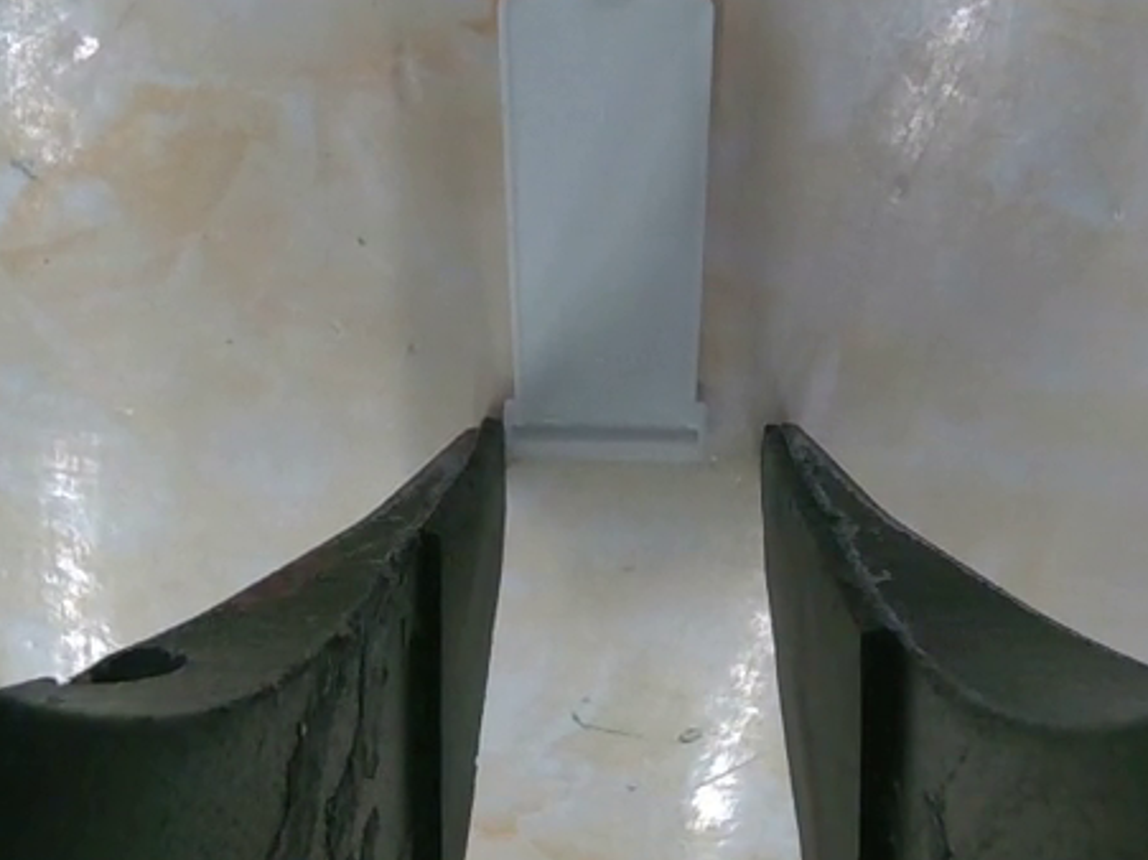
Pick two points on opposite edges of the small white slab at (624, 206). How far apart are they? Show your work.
True size ≈ 2.3 cm
Edge pixels: (510, 206), (703, 206)
Apparent size = 703 - 510 = 193 px
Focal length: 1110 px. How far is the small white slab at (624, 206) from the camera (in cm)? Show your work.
Depth = focal length × true size / apparent size = 1110 × 2.3 / 193 = 13.2 cm
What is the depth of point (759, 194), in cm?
13.4
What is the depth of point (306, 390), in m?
0.15
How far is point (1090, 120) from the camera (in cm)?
12.9
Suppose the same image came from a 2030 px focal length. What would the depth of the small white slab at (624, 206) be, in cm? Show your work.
Depth = focal length × true size / apparent size = 2030 × 2.3 / 193 = 24.2 cm
